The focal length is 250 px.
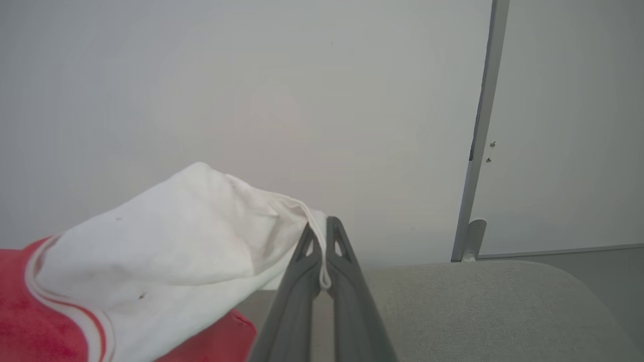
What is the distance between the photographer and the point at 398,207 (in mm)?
554

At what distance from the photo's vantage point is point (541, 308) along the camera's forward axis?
1.166ft

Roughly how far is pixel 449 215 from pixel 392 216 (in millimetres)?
127

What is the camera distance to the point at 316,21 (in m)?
0.359

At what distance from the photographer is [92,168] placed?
0.513 metres

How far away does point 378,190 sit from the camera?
53.1 centimetres

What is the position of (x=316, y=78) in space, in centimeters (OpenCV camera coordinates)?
(-0.7, -16.4, 40.2)

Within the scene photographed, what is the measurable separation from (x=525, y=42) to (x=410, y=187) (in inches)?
12.13

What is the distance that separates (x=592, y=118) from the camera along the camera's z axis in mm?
457

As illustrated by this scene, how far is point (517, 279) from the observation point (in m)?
0.398

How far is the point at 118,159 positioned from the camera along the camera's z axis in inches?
19.71

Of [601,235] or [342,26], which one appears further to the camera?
[601,235]

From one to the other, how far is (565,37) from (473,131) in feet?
0.639

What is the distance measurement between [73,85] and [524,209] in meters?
0.963

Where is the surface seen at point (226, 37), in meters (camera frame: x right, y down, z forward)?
(-0.143, -0.216, 0.373)

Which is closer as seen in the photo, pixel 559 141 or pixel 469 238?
pixel 559 141

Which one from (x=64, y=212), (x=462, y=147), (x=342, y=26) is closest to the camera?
(x=342, y=26)

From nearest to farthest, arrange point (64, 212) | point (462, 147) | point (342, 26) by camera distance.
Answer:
point (342, 26) → point (462, 147) → point (64, 212)

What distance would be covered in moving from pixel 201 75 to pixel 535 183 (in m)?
0.710

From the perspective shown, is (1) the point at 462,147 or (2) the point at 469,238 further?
(2) the point at 469,238

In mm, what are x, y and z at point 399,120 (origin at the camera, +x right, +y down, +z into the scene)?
(138, -104, 439)

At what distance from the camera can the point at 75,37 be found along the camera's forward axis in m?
0.373

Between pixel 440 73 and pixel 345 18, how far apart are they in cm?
17.0
